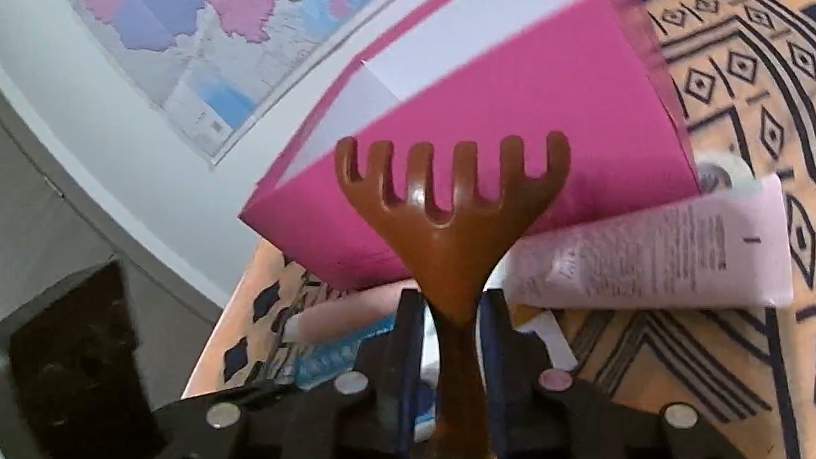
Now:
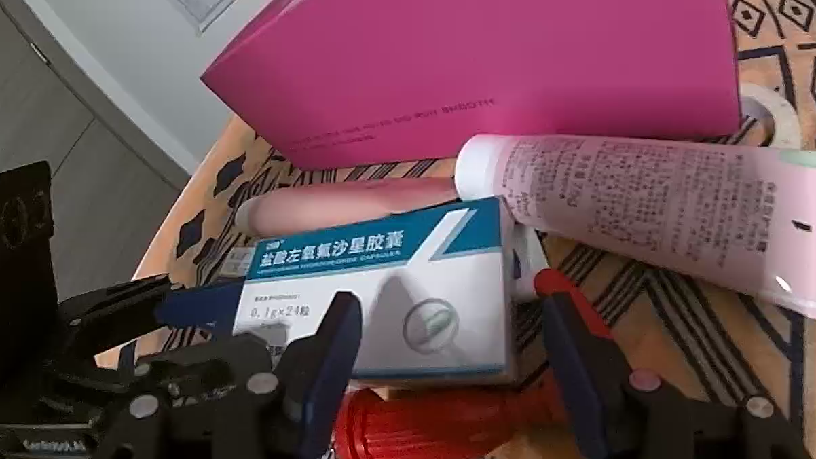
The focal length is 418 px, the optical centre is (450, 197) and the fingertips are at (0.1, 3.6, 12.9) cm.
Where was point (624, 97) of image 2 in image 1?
[597, 185]
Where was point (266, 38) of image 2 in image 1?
[294, 177]
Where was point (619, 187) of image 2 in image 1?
[603, 253]
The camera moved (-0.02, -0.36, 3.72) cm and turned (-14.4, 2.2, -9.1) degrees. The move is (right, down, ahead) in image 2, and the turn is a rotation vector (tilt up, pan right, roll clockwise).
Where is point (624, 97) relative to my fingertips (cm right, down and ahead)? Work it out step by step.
Same point in image 1: (597, 185)
Lens distortion: too large to triangulate
Depth by eye ≈ 13.8 cm
Right of the camera ≈ 6.3 cm
Down from the camera ≈ -3.6 cm
Offset = (right, down, depth) - fingertips = (6.3, -3.6, 13.8) - (0.1, 3.6, 12.9) = (6.2, -7.2, 0.9) cm
Between the fingers? no
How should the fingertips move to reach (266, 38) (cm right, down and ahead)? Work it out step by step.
Same point in image 1: (294, 177)
Lens distortion: too large to triangulate
Depth by eye ≈ 17.7 cm
Right of the camera ≈ -8.8 cm
Down from the camera ≈ -7.7 cm
Offset = (right, down, depth) - fingertips = (-8.8, -7.7, 17.7) - (0.1, 3.6, 12.9) = (-8.9, -11.3, 4.8) cm
Between the fingers? no
